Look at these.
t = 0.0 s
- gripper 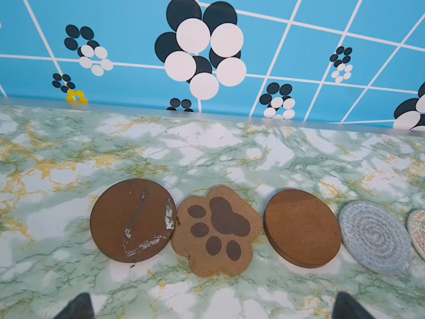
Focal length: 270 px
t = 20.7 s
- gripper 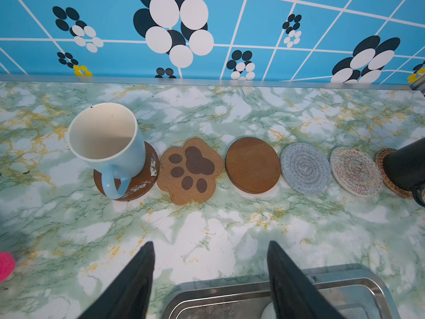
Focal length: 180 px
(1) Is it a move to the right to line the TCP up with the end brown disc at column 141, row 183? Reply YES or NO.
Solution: NO
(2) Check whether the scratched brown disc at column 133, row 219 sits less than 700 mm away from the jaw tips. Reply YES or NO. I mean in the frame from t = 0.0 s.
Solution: YES
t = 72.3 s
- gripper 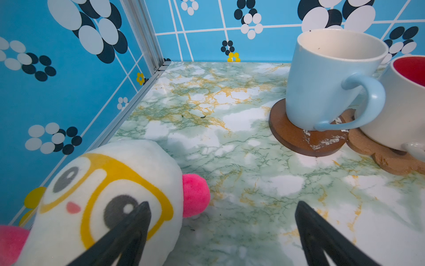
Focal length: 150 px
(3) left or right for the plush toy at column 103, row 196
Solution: left
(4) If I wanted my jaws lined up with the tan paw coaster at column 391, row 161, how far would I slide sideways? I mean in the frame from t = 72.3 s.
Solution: right 219 mm
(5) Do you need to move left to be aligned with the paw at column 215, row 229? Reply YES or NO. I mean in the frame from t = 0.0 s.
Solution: NO
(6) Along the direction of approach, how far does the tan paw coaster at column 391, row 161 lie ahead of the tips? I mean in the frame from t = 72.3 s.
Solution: approx. 87 mm
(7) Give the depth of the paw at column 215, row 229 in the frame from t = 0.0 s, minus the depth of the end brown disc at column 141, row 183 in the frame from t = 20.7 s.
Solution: 55 mm
